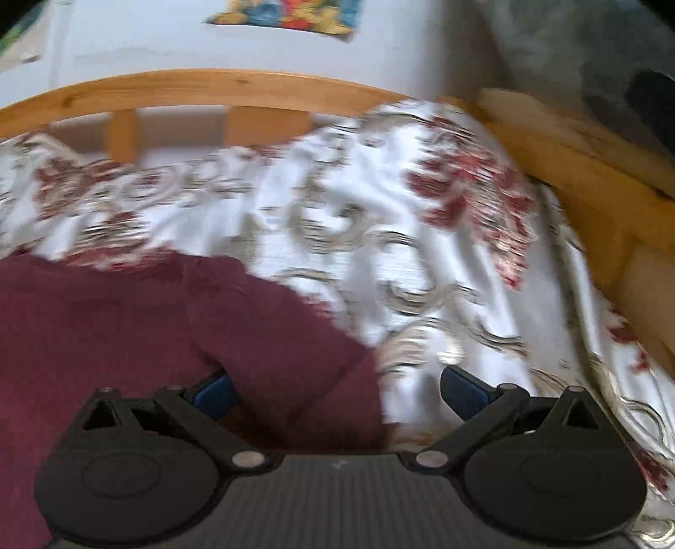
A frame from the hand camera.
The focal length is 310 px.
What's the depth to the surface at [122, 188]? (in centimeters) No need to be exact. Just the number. 30
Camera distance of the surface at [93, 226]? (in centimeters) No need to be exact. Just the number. 23
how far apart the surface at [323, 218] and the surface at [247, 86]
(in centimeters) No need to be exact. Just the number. 26
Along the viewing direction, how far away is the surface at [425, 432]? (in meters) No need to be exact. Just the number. 0.13
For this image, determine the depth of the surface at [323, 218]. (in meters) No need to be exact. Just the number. 0.26
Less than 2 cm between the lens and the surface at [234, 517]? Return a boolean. false
